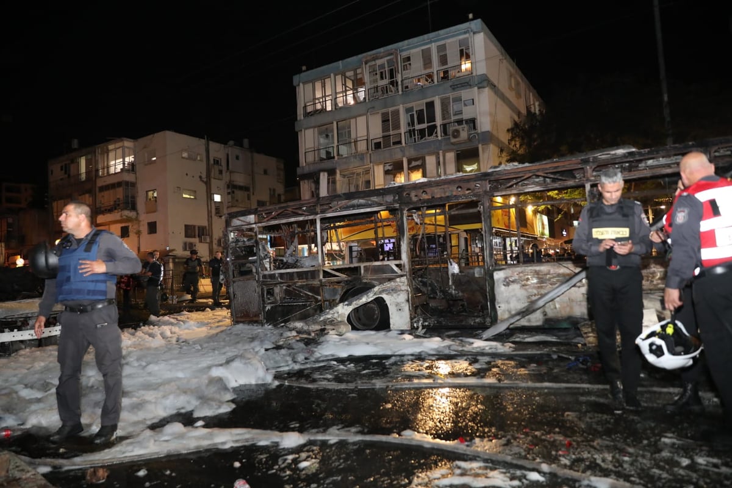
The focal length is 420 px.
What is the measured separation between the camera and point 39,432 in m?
4.09

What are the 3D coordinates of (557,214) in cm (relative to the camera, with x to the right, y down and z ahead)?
(1258, -195, 2781)

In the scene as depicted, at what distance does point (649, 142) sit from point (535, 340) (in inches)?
582

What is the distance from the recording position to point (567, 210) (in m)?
24.2

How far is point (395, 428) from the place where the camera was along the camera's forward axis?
369 centimetres

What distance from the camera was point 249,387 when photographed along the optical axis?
5430 millimetres

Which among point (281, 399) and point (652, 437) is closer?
point (652, 437)

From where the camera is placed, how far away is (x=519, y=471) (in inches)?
108

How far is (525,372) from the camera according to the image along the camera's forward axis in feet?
17.3

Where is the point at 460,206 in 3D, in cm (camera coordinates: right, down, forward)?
(293, -117, 1313)

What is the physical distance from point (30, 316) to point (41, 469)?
21.2ft

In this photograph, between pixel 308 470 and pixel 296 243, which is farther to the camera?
pixel 296 243

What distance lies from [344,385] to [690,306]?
3.64 m

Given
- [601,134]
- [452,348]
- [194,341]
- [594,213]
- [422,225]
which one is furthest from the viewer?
[601,134]

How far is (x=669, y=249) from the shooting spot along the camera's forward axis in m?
3.79

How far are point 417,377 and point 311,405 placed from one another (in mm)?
1461

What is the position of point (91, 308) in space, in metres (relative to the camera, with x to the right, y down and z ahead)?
(-2.43, 0.57, 3.75)

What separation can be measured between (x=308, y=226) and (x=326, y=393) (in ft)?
26.8

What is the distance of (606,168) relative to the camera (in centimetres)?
796

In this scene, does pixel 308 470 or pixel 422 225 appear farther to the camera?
pixel 422 225

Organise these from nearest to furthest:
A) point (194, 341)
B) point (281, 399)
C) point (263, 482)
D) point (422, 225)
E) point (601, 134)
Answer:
point (263, 482) < point (281, 399) < point (194, 341) < point (422, 225) < point (601, 134)

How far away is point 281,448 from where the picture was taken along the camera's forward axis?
3.38m

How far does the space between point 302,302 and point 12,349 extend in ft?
18.7
